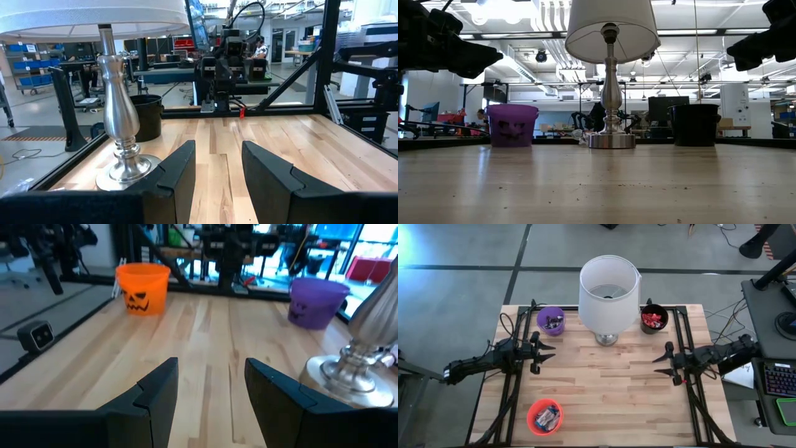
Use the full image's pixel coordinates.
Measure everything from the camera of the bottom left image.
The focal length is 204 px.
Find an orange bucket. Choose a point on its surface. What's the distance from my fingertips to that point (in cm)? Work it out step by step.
Where the fingertips would meet: at (217, 369), depth: about 10.9 cm
Orange bucket: at (145, 289), depth: about 52.1 cm
Forward = object depth - fingertip depth = 52.1 - 10.9 = 41.2 cm
Right of the fingertips: about -14.6 cm
Down from the fingertips: about -13.6 cm
Straight-line distance = sqrt(forward^2 + right^2 + down^2) = sqrt(41.2^2 + (-14.6)^2 + (-13.6)^2) = 45.8 cm
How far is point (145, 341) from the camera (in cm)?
44.1
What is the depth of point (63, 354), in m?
0.385
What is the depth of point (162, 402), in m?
0.072
